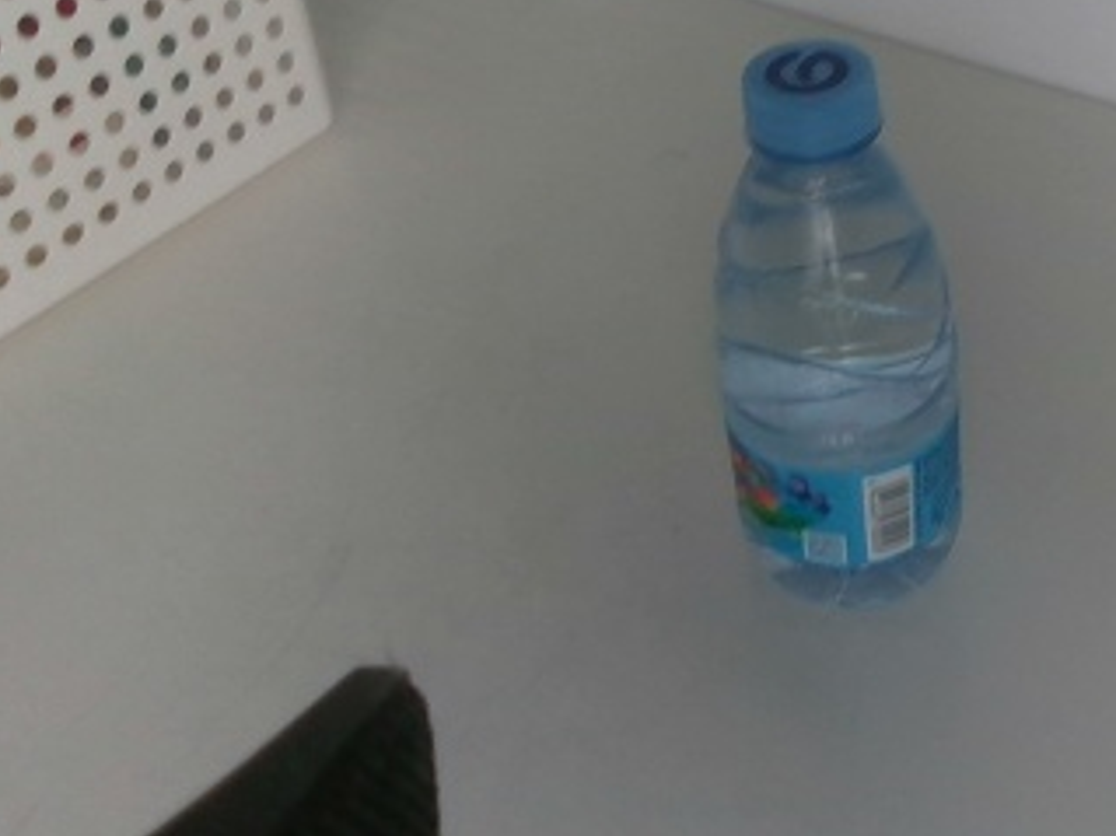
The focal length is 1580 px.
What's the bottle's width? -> roughly 60 millimetres
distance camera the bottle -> roughly 378 millimetres
